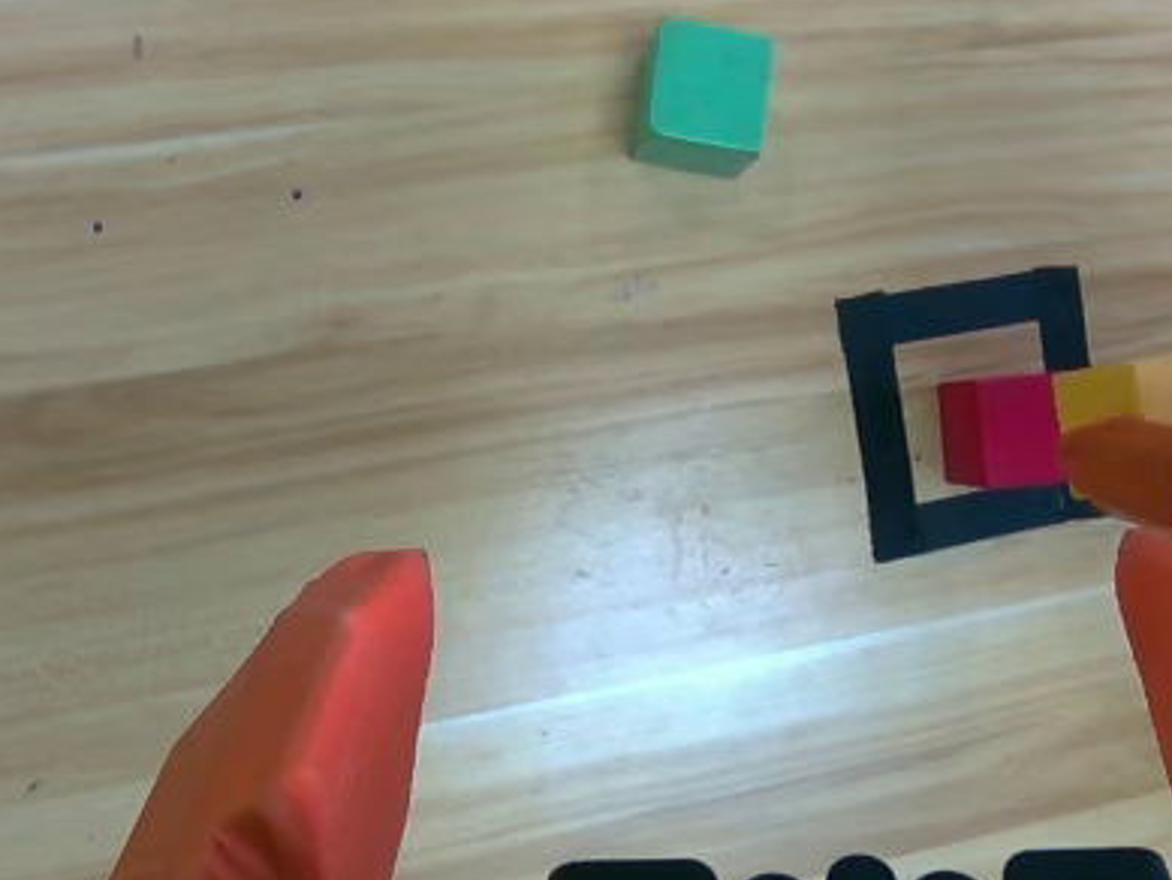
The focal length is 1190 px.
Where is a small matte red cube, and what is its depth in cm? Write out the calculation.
Pixel: (995, 420)
Opposite edges: (996, 376), (1006, 487)
Size in the image = √((1006 - 996)² + (487 - 376)²) = 111 px
Actual size ≈ 4.0 cm
Distance from the camera = focal length · actual size / size in the image = 1190 · 4.0 / 111 = 42.9 cm
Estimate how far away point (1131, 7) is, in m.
0.47
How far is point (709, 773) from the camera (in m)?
0.46
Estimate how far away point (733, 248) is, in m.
0.45
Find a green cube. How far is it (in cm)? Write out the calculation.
Pixel: (706, 73)
Opposite edges: (646, 87), (767, 111)
Size in the image = √((767 - 646)² + (111 - 87)²) = 123 px
Actual size ≈ 4.2 cm
Distance from the camera = focal length · actual size / size in the image = 1190 · 4.2 / 123 = 40.6 cm
